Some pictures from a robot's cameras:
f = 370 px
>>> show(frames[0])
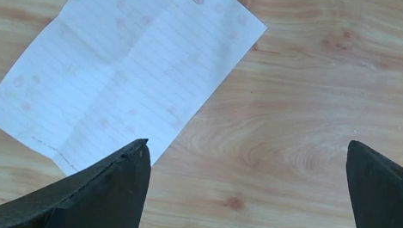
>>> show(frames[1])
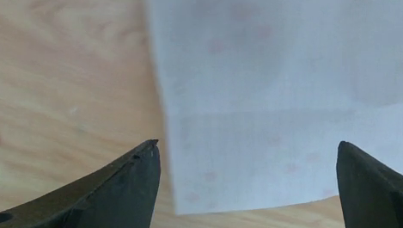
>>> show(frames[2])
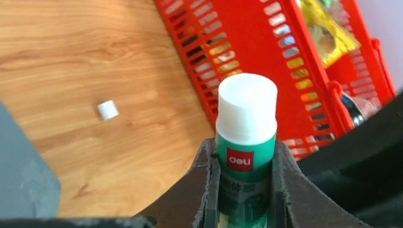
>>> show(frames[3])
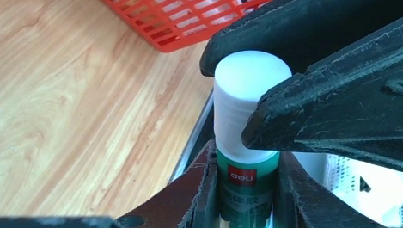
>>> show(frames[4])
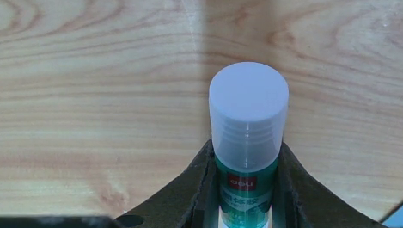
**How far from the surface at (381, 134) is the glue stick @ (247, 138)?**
About 7.5 centimeters.

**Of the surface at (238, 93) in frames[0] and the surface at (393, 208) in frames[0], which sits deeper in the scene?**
It would be the surface at (238, 93) in frames[0].

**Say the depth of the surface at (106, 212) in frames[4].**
About 18.7 centimeters.

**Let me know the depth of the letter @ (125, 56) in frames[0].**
That's 32.1 centimeters.

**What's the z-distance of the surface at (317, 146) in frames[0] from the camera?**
About 32.0 centimeters from the camera.

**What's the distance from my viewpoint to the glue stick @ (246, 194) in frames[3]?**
Close to 11.5 centimeters.

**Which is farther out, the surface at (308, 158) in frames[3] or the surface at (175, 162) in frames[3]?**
I'd go with the surface at (308, 158) in frames[3].

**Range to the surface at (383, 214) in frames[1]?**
Its depth is about 9.4 centimeters.

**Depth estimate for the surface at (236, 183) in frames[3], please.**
Somewhere near 11.3 centimeters.

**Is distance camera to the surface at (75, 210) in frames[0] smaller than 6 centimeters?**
No.

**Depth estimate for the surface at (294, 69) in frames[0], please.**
Roughly 30.8 centimeters.

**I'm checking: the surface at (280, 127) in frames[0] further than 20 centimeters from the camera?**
Yes.

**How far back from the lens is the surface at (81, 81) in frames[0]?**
Roughly 32.8 centimeters from the viewpoint.

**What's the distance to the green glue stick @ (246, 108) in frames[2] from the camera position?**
It's about 10.8 centimeters away.

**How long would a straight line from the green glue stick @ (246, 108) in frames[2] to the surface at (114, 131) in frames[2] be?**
The distance is about 40.8 centimeters.

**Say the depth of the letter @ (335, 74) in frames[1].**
I'd say 20.2 centimeters.

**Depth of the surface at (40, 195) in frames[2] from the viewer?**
Roughly 39.9 centimeters from the viewpoint.

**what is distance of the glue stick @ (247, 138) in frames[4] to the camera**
I'd say 9.0 centimeters.

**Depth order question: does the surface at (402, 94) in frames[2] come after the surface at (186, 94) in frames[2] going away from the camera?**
No.

